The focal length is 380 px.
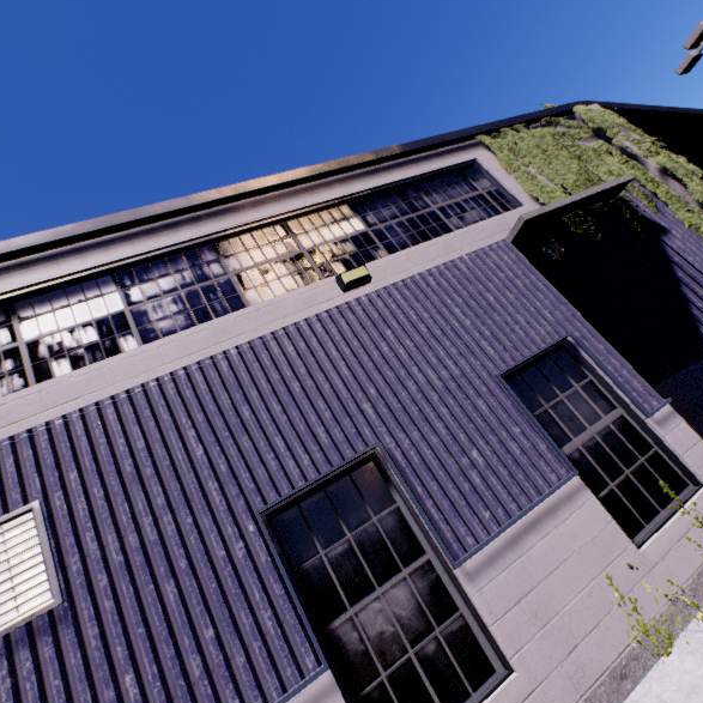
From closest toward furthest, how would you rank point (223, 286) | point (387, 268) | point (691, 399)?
point (223, 286) → point (387, 268) → point (691, 399)

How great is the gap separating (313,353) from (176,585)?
9.36ft

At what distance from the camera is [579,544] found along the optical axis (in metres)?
4.28

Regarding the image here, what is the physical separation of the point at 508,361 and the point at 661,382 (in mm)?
5169

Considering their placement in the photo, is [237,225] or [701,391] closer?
[237,225]

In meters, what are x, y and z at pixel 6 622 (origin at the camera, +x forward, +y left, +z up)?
(3.30, 2.98, -2.34)

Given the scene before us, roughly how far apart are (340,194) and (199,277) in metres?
2.83

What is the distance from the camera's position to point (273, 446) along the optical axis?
4383 mm

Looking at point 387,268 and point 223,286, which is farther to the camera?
point 387,268

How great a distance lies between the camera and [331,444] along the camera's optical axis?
448 centimetres

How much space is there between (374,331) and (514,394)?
6.75 feet

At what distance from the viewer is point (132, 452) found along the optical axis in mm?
4152

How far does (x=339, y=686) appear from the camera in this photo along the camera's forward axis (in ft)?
11.3

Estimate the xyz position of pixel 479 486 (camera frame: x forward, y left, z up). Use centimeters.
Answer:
(446, -150, -158)

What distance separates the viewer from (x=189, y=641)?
3.42 metres

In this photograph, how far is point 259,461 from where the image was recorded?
4.28 m

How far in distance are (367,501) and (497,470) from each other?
5.32 feet

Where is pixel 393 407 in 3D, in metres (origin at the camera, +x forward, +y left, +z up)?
(4.82, -0.53, -0.71)

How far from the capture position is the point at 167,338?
4.88 meters

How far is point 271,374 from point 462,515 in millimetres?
2797

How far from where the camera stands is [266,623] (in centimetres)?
355

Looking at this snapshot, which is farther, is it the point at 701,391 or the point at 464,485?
the point at 701,391

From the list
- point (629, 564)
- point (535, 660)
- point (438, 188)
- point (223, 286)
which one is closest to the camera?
point (535, 660)
